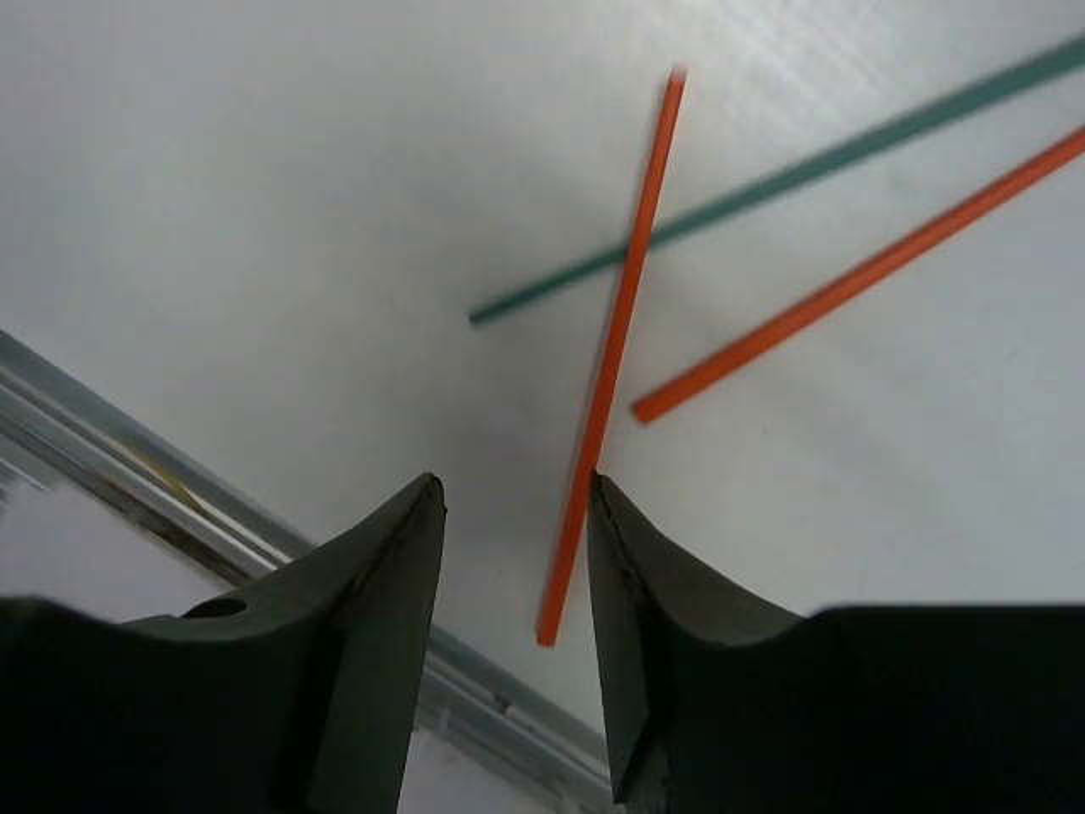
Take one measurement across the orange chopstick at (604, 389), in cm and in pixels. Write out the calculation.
Real span ~ 19.1 cm
Edges: (543, 645), (681, 70)
Span in the image = sqrt((681 - 543)**2 + (645 - 70)**2) = 591 px
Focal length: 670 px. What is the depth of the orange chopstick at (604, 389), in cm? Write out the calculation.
Depth = focal length * real span / span in the image = 670 * 19.1 / 591 = 21.7 cm
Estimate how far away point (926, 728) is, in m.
0.030
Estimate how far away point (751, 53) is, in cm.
16.5
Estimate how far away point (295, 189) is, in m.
0.189
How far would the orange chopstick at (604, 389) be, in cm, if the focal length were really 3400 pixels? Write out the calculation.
Depth = focal length * real span / span in the image = 3400 * 19.1 / 591 = 109.9 cm
